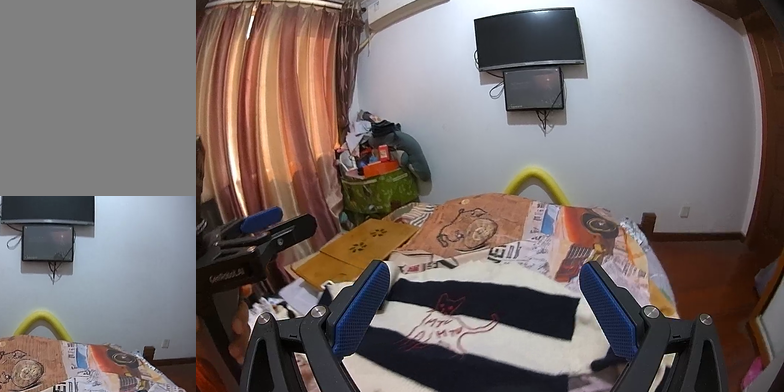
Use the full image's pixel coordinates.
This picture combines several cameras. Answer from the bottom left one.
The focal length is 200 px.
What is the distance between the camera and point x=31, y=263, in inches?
59.6

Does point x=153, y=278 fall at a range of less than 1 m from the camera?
nope

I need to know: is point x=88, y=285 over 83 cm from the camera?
yep

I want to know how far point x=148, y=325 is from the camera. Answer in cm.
188.2

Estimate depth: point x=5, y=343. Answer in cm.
79.1

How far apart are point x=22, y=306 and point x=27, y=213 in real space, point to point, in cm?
76.8

